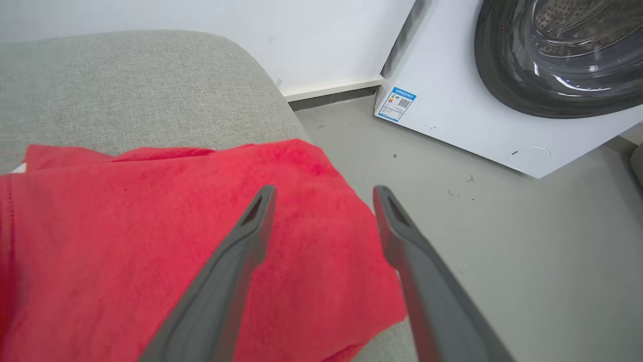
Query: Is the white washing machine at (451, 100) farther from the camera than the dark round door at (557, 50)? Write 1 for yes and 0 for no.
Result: 1
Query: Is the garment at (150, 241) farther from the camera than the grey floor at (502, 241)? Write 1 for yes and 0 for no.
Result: 0
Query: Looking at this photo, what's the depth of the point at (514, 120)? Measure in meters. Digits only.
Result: 0.743
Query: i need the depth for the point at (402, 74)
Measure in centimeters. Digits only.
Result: 73.4
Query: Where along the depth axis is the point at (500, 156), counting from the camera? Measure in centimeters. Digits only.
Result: 89.5
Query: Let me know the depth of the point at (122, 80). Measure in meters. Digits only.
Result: 0.202
